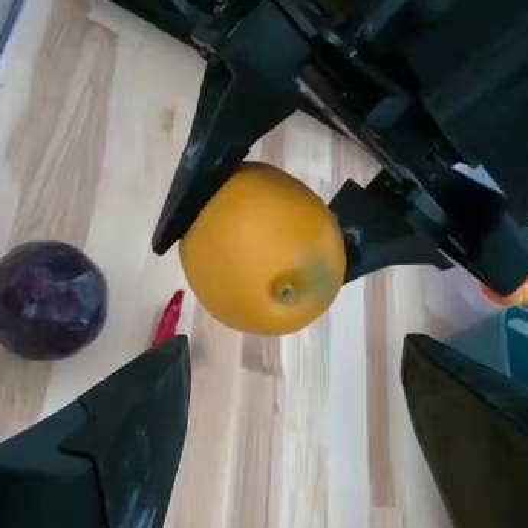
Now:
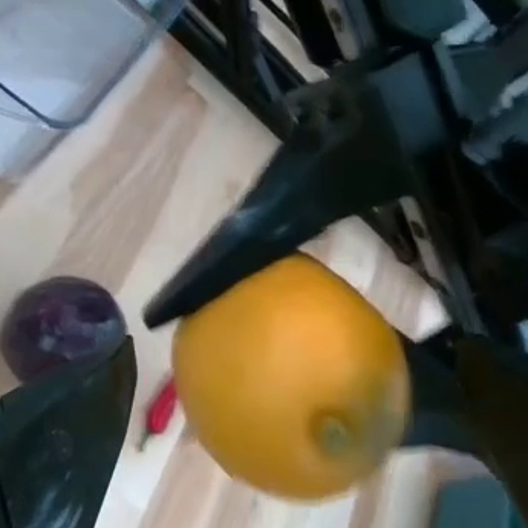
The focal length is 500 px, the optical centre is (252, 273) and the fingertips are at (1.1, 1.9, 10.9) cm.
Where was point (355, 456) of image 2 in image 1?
[306, 301]
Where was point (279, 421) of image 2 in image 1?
[251, 290]
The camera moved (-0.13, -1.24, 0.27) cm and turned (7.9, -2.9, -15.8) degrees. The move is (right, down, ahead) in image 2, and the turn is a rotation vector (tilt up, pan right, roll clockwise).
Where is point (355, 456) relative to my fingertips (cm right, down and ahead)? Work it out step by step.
In image 1: (306, 301)
Lens distortion: small
Corrected for the turn = (306, 301) rotated by (-7.9, 2.9, 15.8) degrees = (313, 388)
Parallax in y = 388 − 456 = -68 px
Pixels from centre = 388 − 273 = 115 px
Depth = (focal length × move down − pixels from centre × move ahead) / parallax = (500 × (-1.24) − 115 × 0.27) / (-68) = (-620 − 31.05) / (-68) = -651.05 / (-68) = 9.6 cm
Right of the camera = (x − centre x) × depth / focal length = (355 − 252) × 9.6 / 500 = 2.0 cm
Down from the camera = (y − centre y) × depth / focal length = (456 − 273) × 9.6 / 500 = 3.5 cm
Offset = (right, down, depth) − fingertips = (2.0, 3.5, 9.6) − (1.1, 1.9, 10.9) = (0.9, 1.6, -1.3) cm
Between the fingers? maybe
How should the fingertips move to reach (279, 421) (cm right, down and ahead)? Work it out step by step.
In image 1: (251, 290)
Lens distortion: small
Corrected for the turn = (251, 290) rotated by (-7.9, 2.9, 15.8) degrees = (262, 362)
Parallax in y = 362 − 421 = -59 px
Pixels from centre = 362 − 273 = 89 px
Depth = (focal length × move down − pixels from centre × move ahead) / parallax = (500 × (-1.24) − 89 × 0.27) / (-59) = (-620 − 24.03) / (-59) = -644.03 / (-59) = 10.9 cm
Right of the camera = (x − centre x) × depth / focal length = (279 − 252) × 10.9 / 500 = 0.6 cm
Down from the camera = (y − centre y) × depth / focal length = (421 − 273) × 10.9 / 500 = 3.2 cm
Offset = (right, down, depth) − fingertips = (0.6, 3.2, 10.9) − (1.1, 1.9, 10.9) = (-0.5, 1.3, 0.0) cm
Between the fingers? maybe
